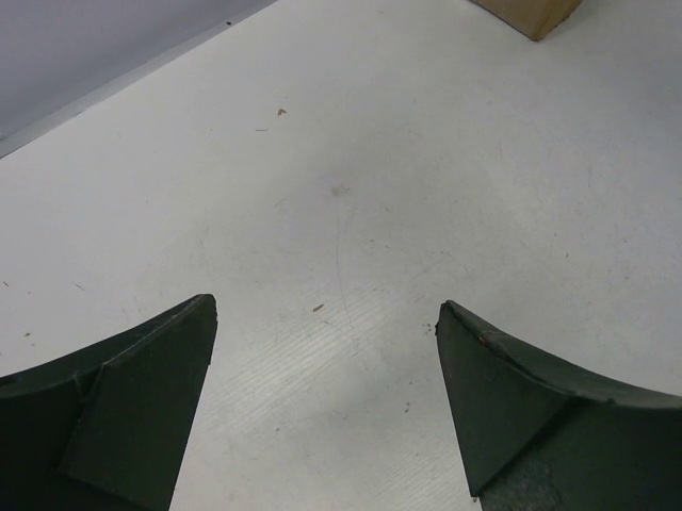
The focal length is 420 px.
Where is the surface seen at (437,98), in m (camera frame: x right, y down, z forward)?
(0.114, -0.187, 0.481)

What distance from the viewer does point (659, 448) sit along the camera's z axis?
0.158 ft

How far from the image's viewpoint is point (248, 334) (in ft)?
1.39

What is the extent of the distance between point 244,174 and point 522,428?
0.43m

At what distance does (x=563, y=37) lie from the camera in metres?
0.50

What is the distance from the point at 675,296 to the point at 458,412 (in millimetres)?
428

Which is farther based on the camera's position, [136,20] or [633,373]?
[136,20]

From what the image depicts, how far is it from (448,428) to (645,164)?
14.09 inches

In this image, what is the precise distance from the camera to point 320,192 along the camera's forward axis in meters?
0.46

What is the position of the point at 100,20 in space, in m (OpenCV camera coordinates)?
(-0.250, -0.252, 0.436)

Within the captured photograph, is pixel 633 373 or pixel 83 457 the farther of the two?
pixel 633 373

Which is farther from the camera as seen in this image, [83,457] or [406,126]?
[406,126]

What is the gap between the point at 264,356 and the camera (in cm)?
41.8

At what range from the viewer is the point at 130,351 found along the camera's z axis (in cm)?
9.3

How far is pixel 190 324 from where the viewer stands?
0.409ft

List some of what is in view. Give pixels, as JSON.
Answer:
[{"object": "box", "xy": [533, 13]}]

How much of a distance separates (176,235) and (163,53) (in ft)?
0.77

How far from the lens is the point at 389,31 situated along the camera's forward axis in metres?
0.51
